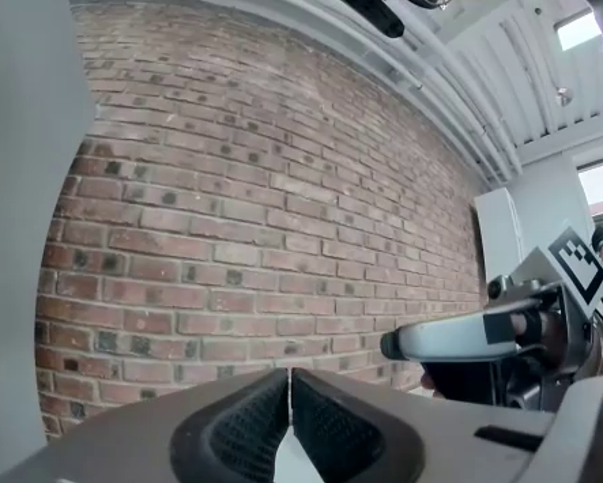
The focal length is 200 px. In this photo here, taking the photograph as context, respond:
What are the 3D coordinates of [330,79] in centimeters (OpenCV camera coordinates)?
(15.2, -84.3, 94.5)

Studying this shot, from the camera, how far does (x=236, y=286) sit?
1.625 ft

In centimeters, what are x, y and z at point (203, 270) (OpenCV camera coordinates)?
(-23.9, 6.6, 46.6)

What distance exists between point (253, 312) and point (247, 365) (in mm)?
141

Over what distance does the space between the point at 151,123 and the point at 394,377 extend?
1228 millimetres

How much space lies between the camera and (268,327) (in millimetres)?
509

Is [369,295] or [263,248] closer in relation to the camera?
[263,248]

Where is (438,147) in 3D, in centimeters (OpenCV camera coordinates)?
(110.8, -78.6, 146.8)

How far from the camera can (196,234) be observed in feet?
1.571

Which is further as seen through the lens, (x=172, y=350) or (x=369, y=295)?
(x=369, y=295)

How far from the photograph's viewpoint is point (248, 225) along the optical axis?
0.551 m

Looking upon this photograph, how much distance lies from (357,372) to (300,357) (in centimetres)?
24.5

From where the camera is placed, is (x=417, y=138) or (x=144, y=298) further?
(x=417, y=138)

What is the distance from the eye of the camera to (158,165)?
18.49 inches

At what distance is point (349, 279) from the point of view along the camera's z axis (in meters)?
0.678

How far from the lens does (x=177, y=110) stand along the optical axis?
0.528 meters

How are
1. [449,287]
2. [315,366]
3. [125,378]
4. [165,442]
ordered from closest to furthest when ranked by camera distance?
1. [165,442]
2. [125,378]
3. [315,366]
4. [449,287]

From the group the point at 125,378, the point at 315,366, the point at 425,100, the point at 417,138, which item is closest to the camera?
the point at 125,378

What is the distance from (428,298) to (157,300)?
1.092m

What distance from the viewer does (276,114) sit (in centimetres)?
70.3

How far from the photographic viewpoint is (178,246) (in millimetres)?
451

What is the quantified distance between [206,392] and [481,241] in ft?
7.289

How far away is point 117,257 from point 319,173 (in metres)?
0.655
